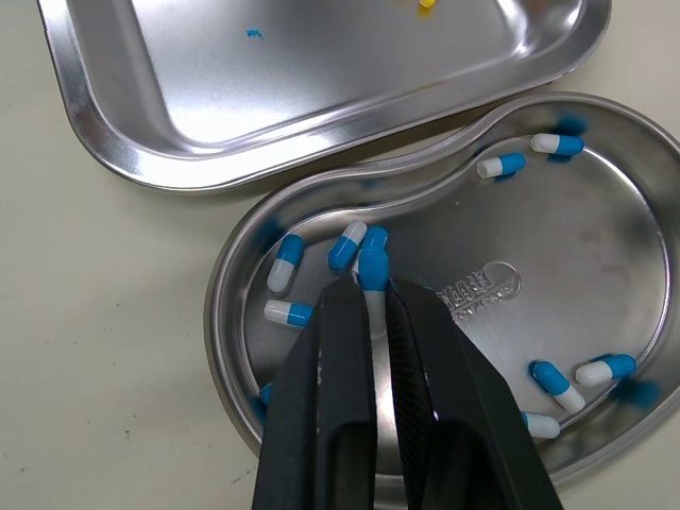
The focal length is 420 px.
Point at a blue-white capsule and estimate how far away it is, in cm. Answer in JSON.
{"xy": [612, 367], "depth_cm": 14.1}
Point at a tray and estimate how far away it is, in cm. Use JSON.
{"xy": [199, 95], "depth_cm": 17.0}
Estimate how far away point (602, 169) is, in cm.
16.6
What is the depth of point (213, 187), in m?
0.135
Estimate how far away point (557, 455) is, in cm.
12.7
